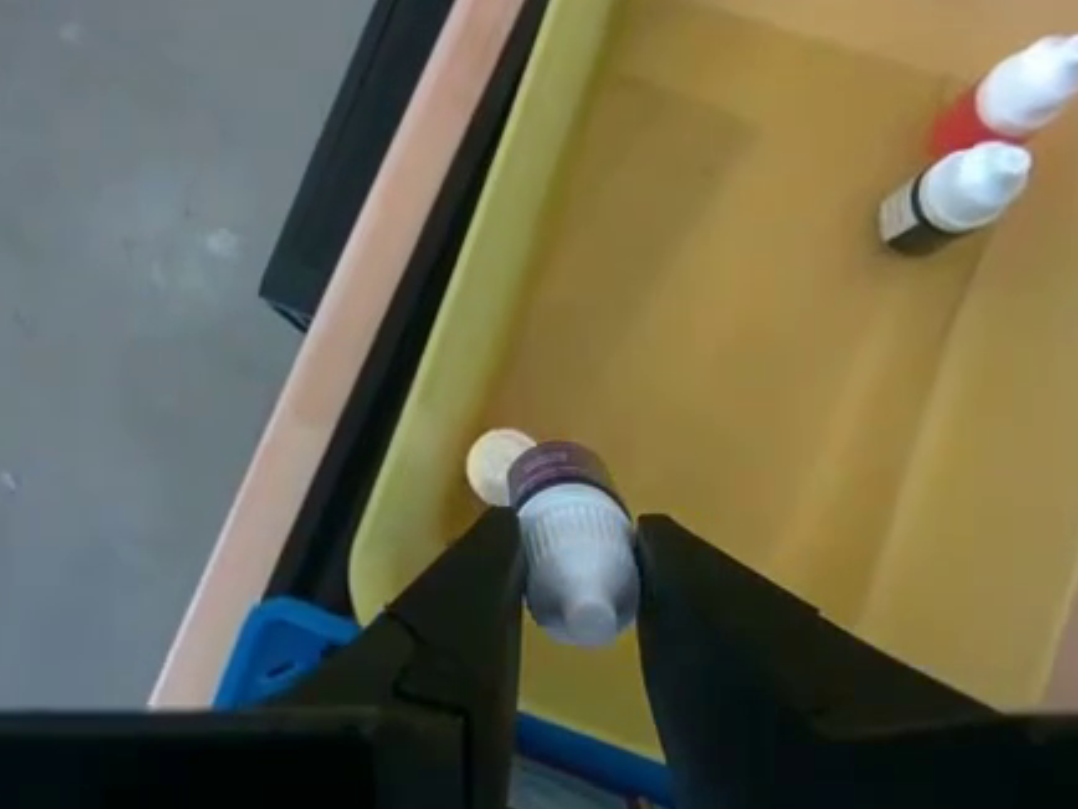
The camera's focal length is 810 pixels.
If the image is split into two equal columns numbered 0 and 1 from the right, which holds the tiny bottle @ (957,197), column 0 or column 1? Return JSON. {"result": "column 0"}
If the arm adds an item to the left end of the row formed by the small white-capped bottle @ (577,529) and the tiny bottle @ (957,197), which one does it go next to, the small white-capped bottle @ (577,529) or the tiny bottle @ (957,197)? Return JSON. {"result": "the small white-capped bottle"}
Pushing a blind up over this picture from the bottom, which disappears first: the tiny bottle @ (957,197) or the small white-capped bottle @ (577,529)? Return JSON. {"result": "the small white-capped bottle"}
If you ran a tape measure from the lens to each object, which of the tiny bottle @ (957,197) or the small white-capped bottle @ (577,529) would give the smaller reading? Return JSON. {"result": "the small white-capped bottle"}
